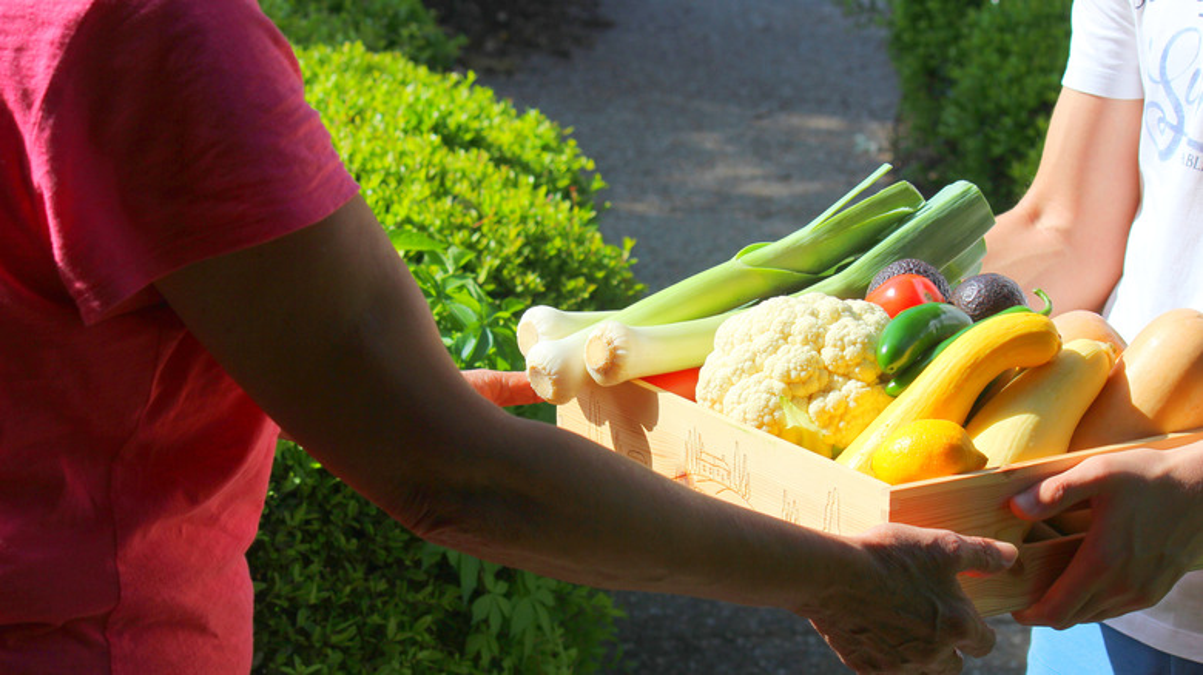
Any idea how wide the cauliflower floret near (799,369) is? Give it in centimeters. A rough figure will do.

Around 14 cm.

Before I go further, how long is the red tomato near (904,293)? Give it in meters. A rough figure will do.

Around 0.06 m.

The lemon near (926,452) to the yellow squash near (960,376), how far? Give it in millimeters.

Around 108 mm.

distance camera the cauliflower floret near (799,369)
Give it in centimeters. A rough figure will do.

Around 133 cm.

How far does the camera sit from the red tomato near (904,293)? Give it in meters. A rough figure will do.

Around 1.40 m.

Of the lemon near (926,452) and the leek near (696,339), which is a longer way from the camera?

The leek.

